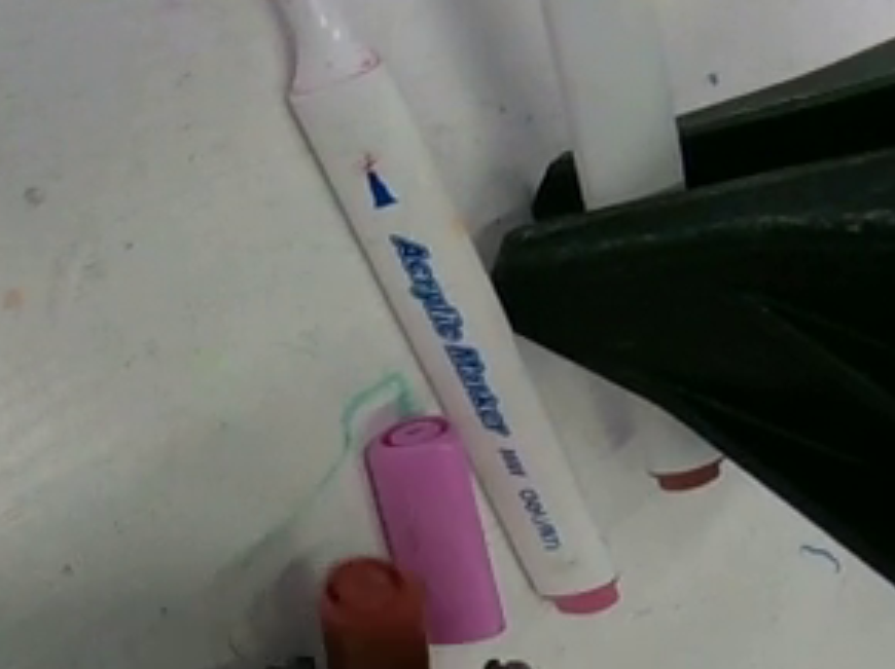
> Could you tell me the width of the pink cap located at (x=418, y=463)? Tell me briefly.
Close to 1.3 cm.
> Measure the pink cap located at (x=418, y=463) to the white plastic pen barrel located at (x=350, y=109), straight line. Tell me briefly.
Roughly 4.4 cm.
> What's the camera depth reading for the pink cap located at (x=418, y=463)? Tell me briefly.
15.5 cm or so.
> What's the camera's distance to the white plastic pen barrel located at (x=350, y=109)? Tell me briefly.
That's 13.7 cm.
> Give me a length estimate for the pink cap located at (x=418, y=463). Tell me briefly.
3.1 cm or so.
